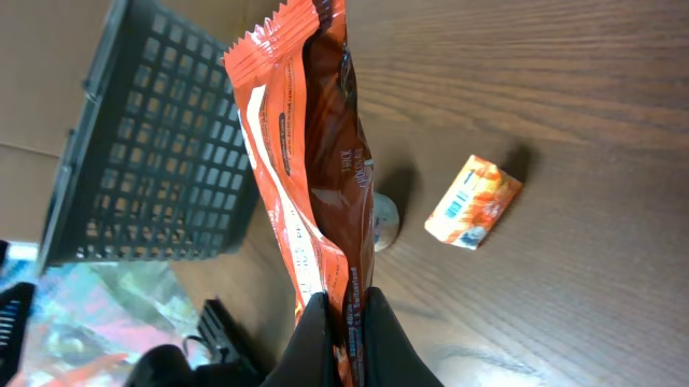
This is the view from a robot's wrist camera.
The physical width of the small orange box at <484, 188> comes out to 49 mm.
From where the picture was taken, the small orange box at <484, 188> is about 272 mm away.
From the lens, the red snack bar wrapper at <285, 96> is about 79 mm away.
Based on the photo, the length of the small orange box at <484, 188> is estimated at 70 mm.
